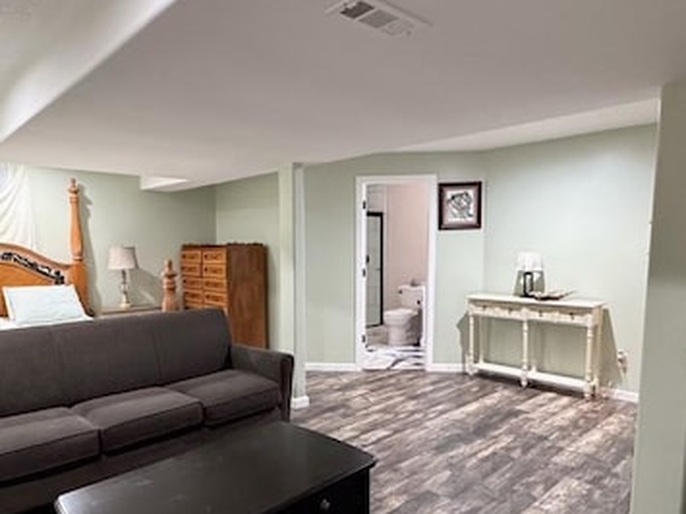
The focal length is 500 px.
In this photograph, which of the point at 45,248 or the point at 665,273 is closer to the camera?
the point at 665,273

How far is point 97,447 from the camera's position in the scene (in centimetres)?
241

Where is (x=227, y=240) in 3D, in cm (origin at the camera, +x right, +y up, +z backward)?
(-150, 18, -625)

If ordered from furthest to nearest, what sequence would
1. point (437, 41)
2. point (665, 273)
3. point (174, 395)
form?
point (174, 395)
point (665, 273)
point (437, 41)

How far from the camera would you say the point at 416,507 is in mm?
2582

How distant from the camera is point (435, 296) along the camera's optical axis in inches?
215

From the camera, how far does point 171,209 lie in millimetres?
5962

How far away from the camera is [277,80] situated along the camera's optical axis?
6.79ft

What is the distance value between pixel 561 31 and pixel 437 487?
231cm

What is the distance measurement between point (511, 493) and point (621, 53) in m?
2.21

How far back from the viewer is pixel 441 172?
542 cm

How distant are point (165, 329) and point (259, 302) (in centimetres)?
184

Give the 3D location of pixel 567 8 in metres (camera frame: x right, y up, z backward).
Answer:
(0.64, 0.71, -1.57)

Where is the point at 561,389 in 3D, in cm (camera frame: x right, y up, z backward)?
(202, -127, -476)

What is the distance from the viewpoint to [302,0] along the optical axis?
4.67ft

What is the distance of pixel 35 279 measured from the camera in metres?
4.81

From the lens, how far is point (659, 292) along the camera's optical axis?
236cm

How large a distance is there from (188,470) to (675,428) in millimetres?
2164

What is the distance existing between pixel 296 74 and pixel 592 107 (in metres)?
1.59

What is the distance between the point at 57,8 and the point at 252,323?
3.61 metres

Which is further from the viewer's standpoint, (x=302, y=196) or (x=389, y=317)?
(x=389, y=317)

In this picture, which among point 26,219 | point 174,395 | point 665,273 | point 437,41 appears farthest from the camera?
point 26,219

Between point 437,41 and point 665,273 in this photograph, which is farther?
point 665,273
